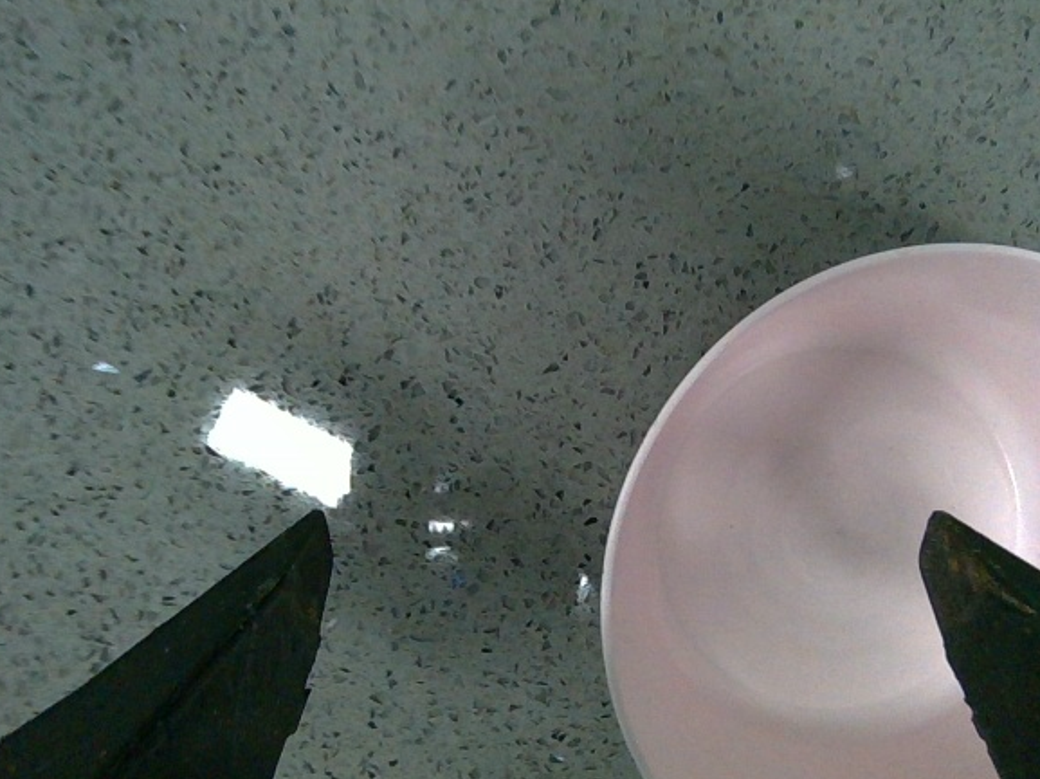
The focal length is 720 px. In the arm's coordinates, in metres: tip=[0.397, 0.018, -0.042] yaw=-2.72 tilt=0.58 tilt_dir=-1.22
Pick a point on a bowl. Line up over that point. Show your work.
Bowl: pixel (952, 377)
Going straight down, the gripper lands at: (576, 487)
Error right in the image ≈ 0.079 m
Error up in the image ≈ 0.025 m
Image right, in the arm's axes = (cos(yaw), sin(yaw)) = (cos(-2.72), sin(-2.72)) = (-0.912, -0.409)
Image up, in the arm's axes = (-sin(yaw), cos(yaw)) = (0.409, -0.912)
Move = error right * image right + error up * image up = 0.079 * (-0.912, -0.409) + 0.025 * (0.409, -0.912) = (-0.062, -0.055) m
New position = tip + move = (0.397, 0.018) + (-0.062, -0.055) = (0.335, -0.037) m
Distance to move = sqrt((-0.062)^2 + (-0.055)^2) = 0.083 m
Lined up before the move (within 0.02 m)? 0.083 >= 0.02, so no
